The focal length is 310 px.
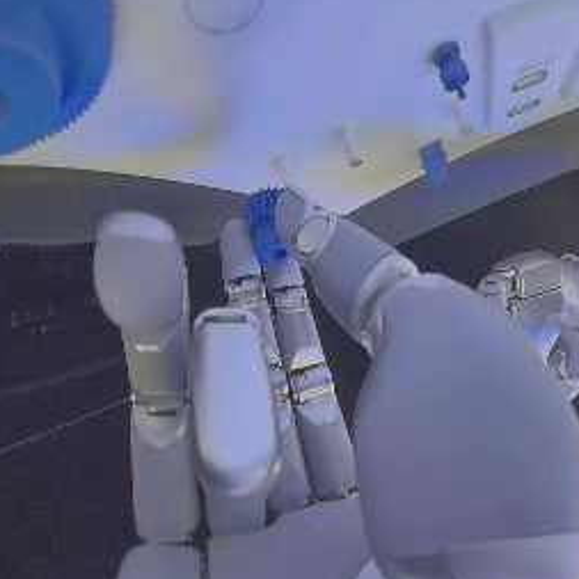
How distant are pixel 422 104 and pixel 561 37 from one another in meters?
0.088

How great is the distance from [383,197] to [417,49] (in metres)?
0.218

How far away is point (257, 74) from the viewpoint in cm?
11.7

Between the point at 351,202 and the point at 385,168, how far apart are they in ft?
0.220

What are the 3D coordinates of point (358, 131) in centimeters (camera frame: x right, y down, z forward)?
(4.0, -8.0, 18.1)

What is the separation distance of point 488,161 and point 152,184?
34.0 centimetres

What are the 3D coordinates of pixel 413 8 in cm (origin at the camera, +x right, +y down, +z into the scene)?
(4.2, -8.9, 9.5)

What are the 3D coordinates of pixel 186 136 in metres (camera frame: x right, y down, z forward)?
(-0.050, -0.057, 0.139)

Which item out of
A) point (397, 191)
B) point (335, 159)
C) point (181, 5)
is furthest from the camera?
point (397, 191)

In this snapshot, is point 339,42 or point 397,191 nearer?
point 339,42

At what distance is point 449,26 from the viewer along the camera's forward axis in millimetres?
105

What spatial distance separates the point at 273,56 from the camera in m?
0.109

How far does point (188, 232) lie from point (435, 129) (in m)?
0.203

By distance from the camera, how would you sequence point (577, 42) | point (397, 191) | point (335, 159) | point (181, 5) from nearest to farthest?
point (181, 5) → point (577, 42) → point (335, 159) → point (397, 191)

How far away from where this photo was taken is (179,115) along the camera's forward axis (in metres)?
0.125

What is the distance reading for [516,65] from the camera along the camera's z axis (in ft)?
0.393

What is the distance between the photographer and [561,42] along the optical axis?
9.9 centimetres

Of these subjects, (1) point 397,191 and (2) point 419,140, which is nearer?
(2) point 419,140

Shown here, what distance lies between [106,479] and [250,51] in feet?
2.206

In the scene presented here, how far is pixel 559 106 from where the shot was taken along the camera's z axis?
6.94 inches

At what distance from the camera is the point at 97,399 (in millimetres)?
586

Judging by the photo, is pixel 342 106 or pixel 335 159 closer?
pixel 342 106

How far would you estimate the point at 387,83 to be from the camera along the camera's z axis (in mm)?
140
